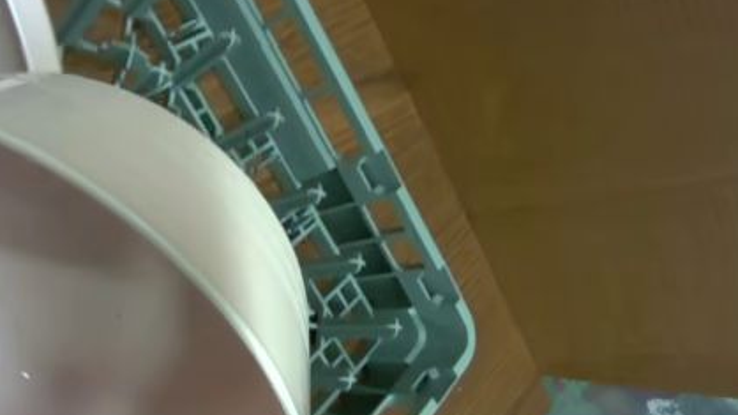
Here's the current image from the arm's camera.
How much farther off is pixel [336, 30] than the bowl at [9, 339]?

37.9 cm

What's the camera's distance to pixel [532, 255]?

57.5 cm

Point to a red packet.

Not in the image

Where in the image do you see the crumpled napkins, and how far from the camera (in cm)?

Crumpled napkins not found

the depth at pixel [424, 207]?

55.8 cm

